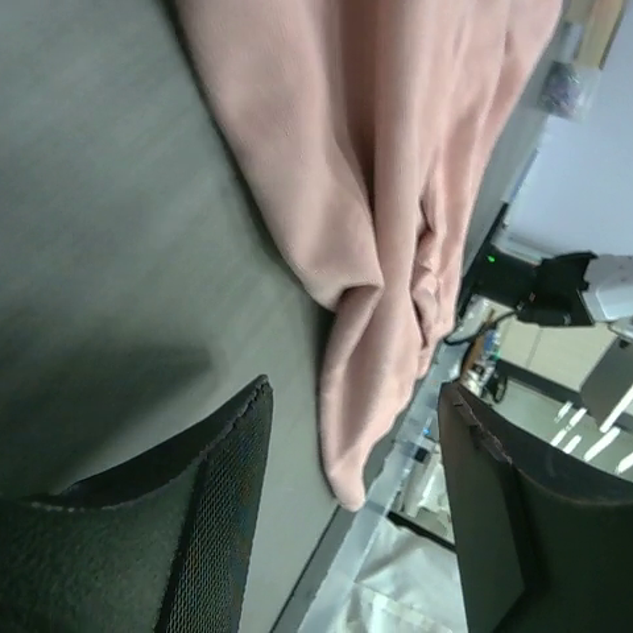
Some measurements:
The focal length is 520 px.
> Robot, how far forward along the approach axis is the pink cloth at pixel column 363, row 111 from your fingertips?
It's 0.057 m.
